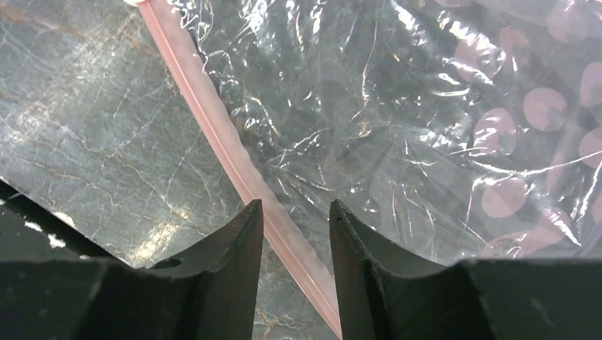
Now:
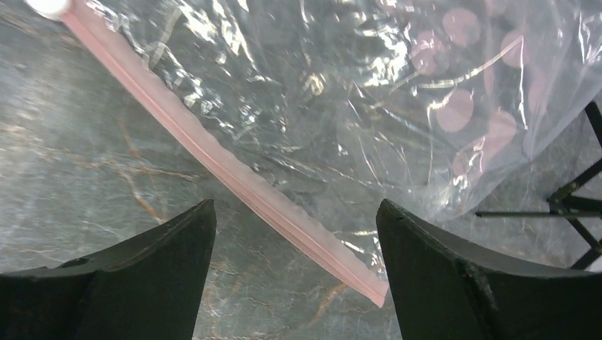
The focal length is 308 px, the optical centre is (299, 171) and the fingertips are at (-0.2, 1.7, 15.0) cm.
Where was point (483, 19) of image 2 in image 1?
[572, 109]
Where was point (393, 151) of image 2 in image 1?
[423, 219]
